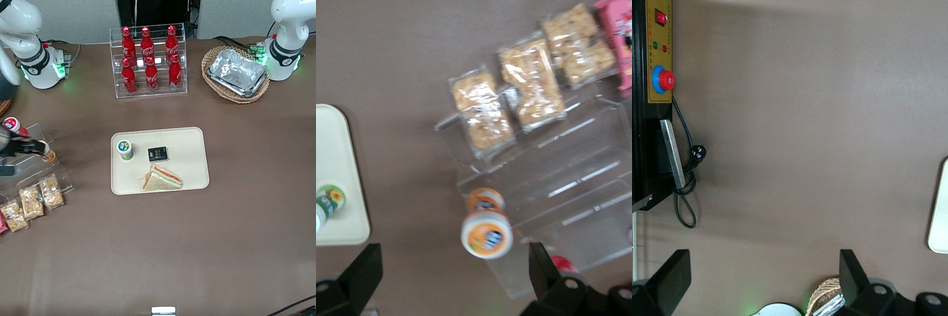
Estimate how far from the lens the surface at (365, 294) is.
a: 34.4 centimetres
b: 11.8 centimetres
c: 20.1 centimetres

b

Estimate how far from the lens the orange-lidded bottle near (487, 234) is.
a: 28.3 centimetres
b: 41.0 centimetres

a

Estimate how far from the lens the surface at (586, 110) is.
a: 39.9 centimetres
b: 20.0 centimetres

a

Estimate how far from the lens the surface at (528, 227) is.
a: 45.7 centimetres
b: 99.5 centimetres

a

